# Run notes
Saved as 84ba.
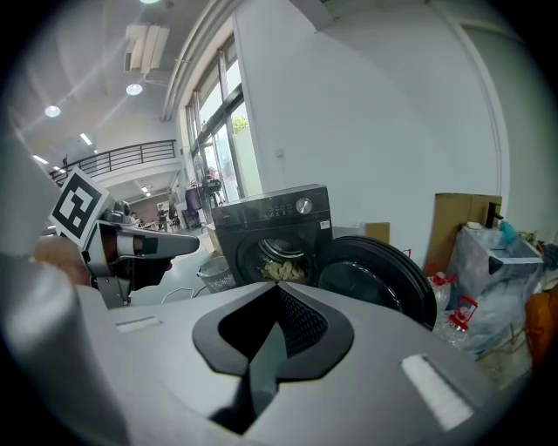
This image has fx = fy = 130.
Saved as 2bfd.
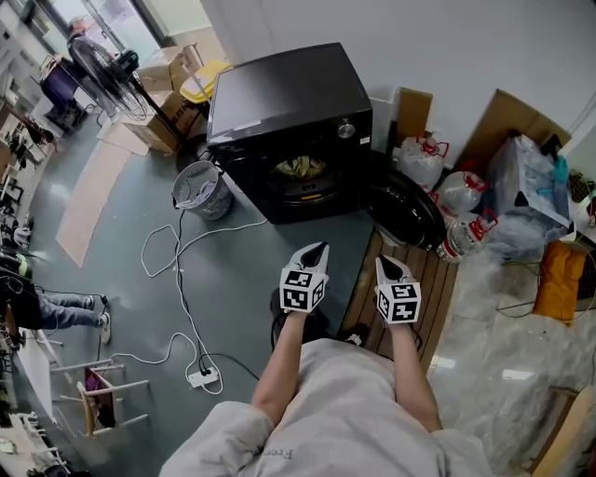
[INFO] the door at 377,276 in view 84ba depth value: 27 cm.
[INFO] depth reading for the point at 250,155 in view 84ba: 202 cm.
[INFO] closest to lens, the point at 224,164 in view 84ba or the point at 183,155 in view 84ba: The point at 224,164 in view 84ba.
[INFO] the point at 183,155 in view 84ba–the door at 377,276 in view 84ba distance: 500 cm.
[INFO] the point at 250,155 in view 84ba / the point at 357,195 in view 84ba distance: 173 cm.
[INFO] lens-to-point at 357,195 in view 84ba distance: 98 cm.
